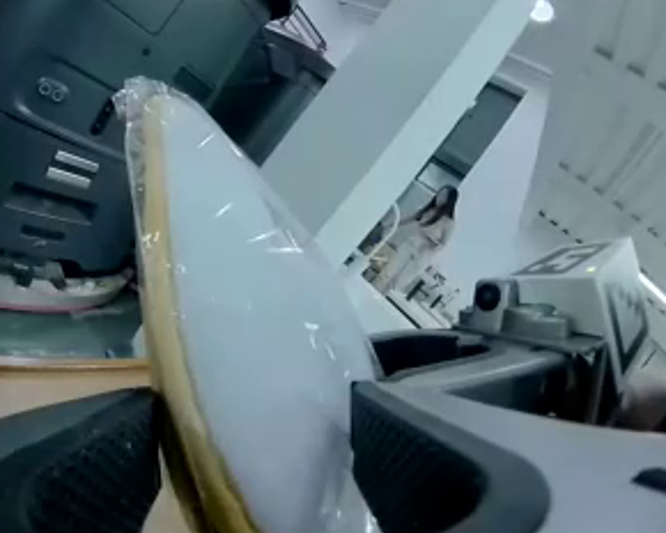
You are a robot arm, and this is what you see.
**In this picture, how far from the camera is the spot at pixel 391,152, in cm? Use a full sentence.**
The spot at pixel 391,152 sits 69.7 cm from the camera.

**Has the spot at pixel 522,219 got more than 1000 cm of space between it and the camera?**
Nope

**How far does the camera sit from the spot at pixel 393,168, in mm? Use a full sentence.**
The spot at pixel 393,168 sits 748 mm from the camera.

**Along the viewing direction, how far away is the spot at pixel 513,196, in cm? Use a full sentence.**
The spot at pixel 513,196 has a depth from the camera of 540.4 cm.

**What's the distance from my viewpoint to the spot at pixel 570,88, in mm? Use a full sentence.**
Seen from the camera, the spot at pixel 570,88 lies at a depth of 2251 mm.

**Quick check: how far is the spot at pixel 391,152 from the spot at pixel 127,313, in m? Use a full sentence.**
The spot at pixel 391,152 and the spot at pixel 127,313 are 0.894 m apart.

